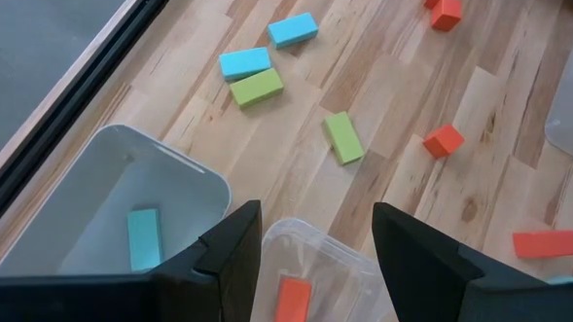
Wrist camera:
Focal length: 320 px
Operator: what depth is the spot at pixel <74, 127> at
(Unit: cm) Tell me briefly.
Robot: I'd estimate 37.0 cm.
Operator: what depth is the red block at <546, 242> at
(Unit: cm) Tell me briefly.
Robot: The depth is 36.6 cm.
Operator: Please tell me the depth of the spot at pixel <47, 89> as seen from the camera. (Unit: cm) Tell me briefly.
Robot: The camera is 123.0 cm from the spot at pixel <47, 89>.
